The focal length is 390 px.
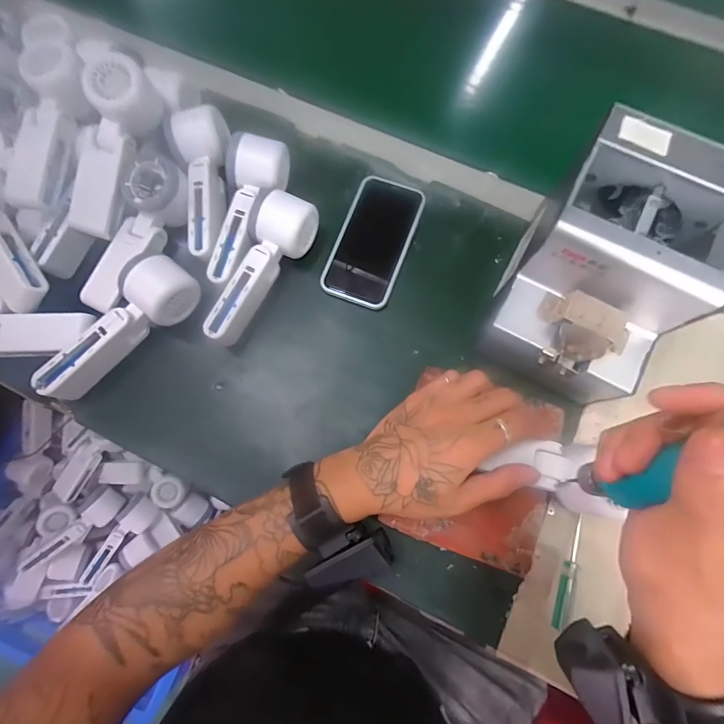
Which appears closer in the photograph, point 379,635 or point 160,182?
point 160,182

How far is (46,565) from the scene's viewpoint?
2.049ft

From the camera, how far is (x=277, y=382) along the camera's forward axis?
1.308 feet

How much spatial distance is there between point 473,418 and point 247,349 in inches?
9.18

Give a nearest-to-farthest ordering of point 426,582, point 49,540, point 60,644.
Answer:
point 60,644
point 426,582
point 49,540

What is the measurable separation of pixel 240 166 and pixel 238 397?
232 millimetres

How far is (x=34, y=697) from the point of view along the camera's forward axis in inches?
9.23

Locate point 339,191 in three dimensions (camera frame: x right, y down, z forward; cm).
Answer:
(-2.6, -19.1, 43.9)

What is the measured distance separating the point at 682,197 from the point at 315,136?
35.9 cm

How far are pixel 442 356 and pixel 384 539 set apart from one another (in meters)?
0.183

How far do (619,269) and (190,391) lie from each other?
1.243 ft

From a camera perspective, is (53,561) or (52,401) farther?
(53,561)

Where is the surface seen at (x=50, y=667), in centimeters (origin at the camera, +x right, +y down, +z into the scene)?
(-20.0, 19.5, 25.0)

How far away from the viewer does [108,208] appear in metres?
0.377

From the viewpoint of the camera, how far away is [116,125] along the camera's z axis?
0.372m

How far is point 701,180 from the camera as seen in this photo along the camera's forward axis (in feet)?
0.920

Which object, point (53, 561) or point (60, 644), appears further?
point (53, 561)

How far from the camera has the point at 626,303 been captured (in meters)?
0.305

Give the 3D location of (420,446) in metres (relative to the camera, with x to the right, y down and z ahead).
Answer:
(0.043, 0.062, 0.288)

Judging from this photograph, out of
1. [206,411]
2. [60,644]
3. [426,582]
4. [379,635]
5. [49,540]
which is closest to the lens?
[60,644]

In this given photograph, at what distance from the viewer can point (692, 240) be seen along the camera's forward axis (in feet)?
1.053

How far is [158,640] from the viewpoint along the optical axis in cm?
27.8

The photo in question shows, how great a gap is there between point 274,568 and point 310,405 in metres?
0.153
